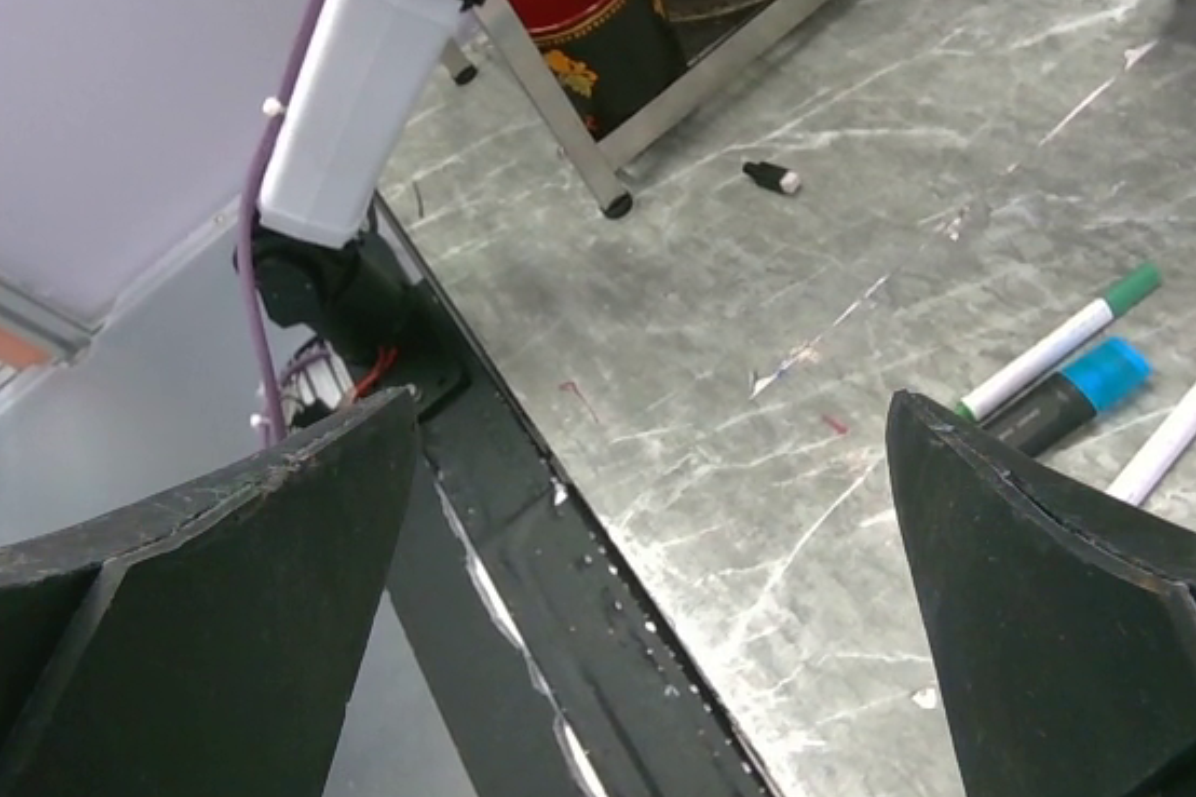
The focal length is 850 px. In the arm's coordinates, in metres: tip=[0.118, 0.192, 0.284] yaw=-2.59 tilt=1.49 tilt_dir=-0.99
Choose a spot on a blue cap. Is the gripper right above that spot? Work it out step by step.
Blue cap: at (1108, 374)
Going straight down, the gripper lands at: (926, 698)
Gap right in the image ≈ 0.106 m
Gap up in the image ≈ 0.128 m
Image right, in the arm's axes = (cos(yaw), sin(yaw)) = (cos(-2.59), sin(-2.59)) = (-0.852, -0.524)
Image up, in the arm's axes = (-sin(yaw), cos(yaw)) = (0.524, -0.852)
Move = gap right × image right + gap up × image up = 0.106 × (-0.852, -0.524) + 0.128 × (0.524, -0.852) = (-0.023, -0.165) m
Target = tip + move = (0.118, 0.192) + (-0.023, -0.165) = (0.095, 0.027) m
Distance to move = √((-0.023)² + (-0.165)²) = 0.167 m
Lined up (within 0.02 m)? 0.167 ≥ 0.02, so no
